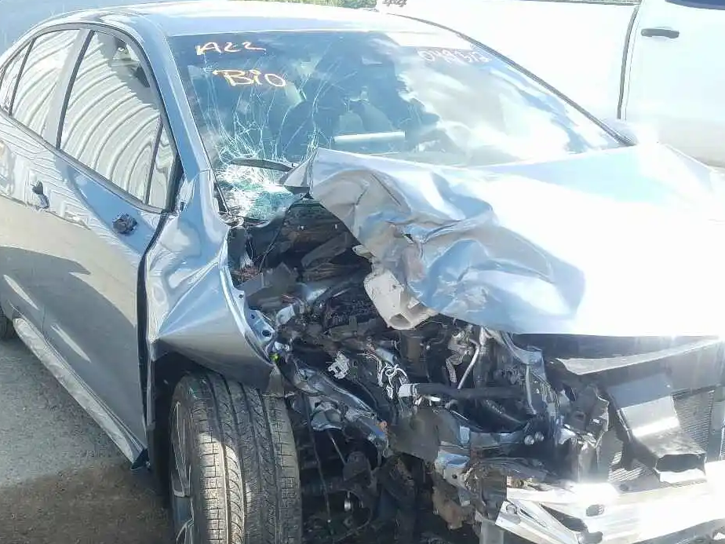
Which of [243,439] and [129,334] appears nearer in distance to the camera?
[243,439]

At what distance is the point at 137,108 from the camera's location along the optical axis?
353 cm

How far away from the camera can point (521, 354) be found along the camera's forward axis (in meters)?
2.49

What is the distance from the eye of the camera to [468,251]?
2.60m

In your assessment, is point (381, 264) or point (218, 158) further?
point (218, 158)

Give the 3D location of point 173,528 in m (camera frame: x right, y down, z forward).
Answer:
(-0.62, 0.85, 3.18)

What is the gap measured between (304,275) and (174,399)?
551 millimetres

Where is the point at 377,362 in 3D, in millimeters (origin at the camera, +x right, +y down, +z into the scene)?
(45, 262, 2782)

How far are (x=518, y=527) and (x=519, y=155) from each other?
1.65 m

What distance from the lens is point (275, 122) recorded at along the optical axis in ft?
11.3

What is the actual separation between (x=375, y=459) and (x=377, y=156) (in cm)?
97

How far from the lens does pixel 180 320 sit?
9.20ft

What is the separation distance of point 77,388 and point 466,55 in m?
2.11

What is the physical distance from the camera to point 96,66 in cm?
394

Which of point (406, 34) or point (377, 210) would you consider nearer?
point (377, 210)

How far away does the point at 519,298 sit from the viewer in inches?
95.7

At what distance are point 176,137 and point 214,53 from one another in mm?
490

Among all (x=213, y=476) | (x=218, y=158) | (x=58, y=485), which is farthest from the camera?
(x=58, y=485)

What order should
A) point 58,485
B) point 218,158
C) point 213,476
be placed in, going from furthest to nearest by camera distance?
point 58,485 → point 218,158 → point 213,476

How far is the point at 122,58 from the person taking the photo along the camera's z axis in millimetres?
3747

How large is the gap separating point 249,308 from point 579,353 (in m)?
0.95

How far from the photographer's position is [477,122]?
12.1 ft

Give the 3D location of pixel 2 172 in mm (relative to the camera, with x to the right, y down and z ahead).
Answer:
(-1647, -450, 4587)
